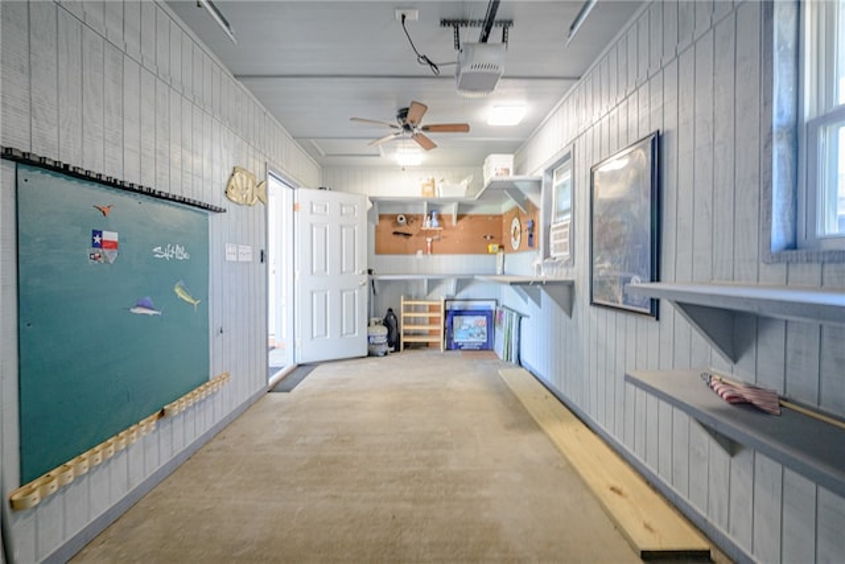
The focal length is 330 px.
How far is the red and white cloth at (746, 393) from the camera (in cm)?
113.3
